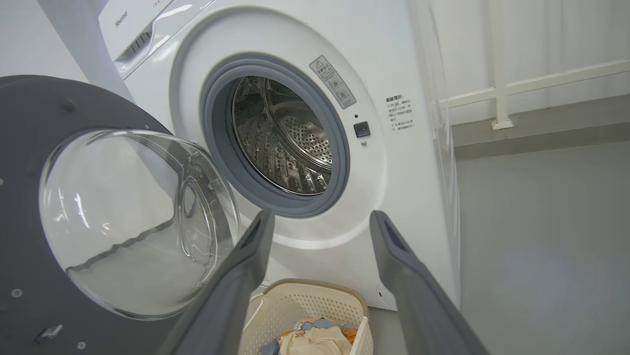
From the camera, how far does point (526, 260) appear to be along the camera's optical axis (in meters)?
0.546

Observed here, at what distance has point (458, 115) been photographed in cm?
103.8

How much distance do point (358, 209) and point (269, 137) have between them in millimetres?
307

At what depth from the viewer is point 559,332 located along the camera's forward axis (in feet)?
1.323

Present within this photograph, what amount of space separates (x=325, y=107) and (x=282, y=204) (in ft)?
0.837

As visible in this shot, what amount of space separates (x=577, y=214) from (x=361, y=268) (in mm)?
601

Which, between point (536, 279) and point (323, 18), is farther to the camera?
point (536, 279)

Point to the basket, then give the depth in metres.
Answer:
(315, 305), 0.586 metres

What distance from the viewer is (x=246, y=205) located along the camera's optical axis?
22.19 inches

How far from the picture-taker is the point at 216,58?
0.398m

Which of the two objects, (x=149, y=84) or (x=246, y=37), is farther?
(x=149, y=84)

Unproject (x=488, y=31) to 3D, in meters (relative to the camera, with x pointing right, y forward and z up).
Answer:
(0.612, 0.819, 0.503)

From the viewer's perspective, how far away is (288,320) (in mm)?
606

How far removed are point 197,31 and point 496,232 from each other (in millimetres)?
822

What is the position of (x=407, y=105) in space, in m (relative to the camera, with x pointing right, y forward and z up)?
(0.114, 0.295, 0.086)

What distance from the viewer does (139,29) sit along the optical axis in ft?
1.460

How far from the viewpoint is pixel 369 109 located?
33.2 cm
